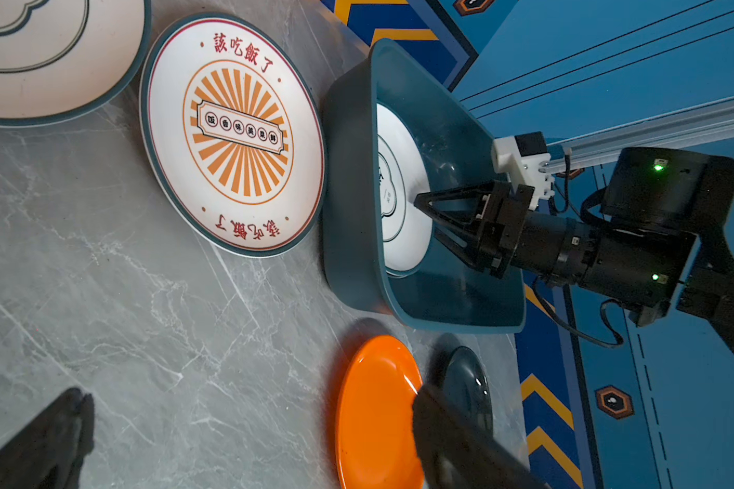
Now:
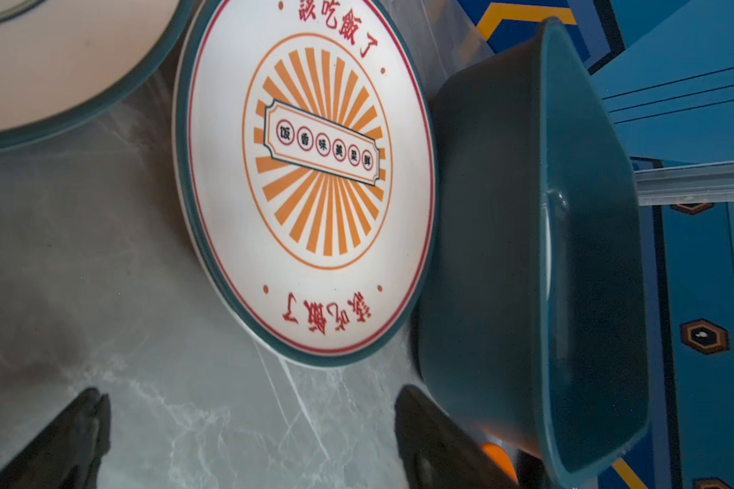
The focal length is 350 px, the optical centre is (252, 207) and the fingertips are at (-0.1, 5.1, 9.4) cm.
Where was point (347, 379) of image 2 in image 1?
[270, 279]
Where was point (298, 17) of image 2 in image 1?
[215, 50]
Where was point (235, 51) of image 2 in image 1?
[174, 72]
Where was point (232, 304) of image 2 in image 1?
[180, 209]
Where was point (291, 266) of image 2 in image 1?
[221, 199]
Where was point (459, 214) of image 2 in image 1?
[339, 170]
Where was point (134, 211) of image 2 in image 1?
[121, 163]
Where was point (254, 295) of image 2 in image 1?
[196, 211]
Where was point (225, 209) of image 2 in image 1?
[174, 162]
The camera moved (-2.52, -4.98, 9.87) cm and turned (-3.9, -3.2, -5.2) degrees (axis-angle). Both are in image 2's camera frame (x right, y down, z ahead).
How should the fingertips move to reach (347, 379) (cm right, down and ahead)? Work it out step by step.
Match in image 1: (270, 279)
Lens distortion: small
Without the rotation = (270, 279) rotated by (3.9, 3.2, 5.2) degrees = (284, 257)
Disparity in y = 257 - 379 = -122 px
Pixels from centre = 257 - 207 = 50 px
Depth = (focal length * move down - pixels from centre * move ahead) / disparity = (350 * (-4.98) - 50 * 9.87) / (-122) = (-1743 - 493.5) / (-122) = -2236.5 / (-122) = 18.3 cm
Right of the camera: about 5.0 cm
Down from the camera: about 8.4 cm
From the fingertips = (right, down, depth) - fingertips = (5.0, 8.4, 18.3) - (-0.1, 5.1, 9.4) = (5.1, 3.3, 8.9) cm
Is that point where the fingertips would close? no
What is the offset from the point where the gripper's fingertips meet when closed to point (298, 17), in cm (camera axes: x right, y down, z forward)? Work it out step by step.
Match in image 1: (215, 50)
Lens distortion: small
Without the rotation = (215, 50) rotated by (3.9, 3.2, 5.2) degrees = (250, 19)
Disparity in x = 250 - 298 = -48 px
Pixels from centre = 250 - 252 = -2 px
Depth = (focal length * move right - pixels from centre * move ahead) / disparity = (350 * (-2.52) - (-2) * 9.87) / (-48) = (-882 - (-19.74)) / (-48) = -862.26 / (-48) = 18.0 cm
Right of the camera: about 2.4 cm
Down from the camera: about -9.2 cm
From the fingertips = (right, down, depth) - fingertips = (2.4, -9.2, 18.0) - (-0.1, 5.1, 9.4) = (2.5, -14.3, 8.6) cm
Is that point where the fingertips would close? no
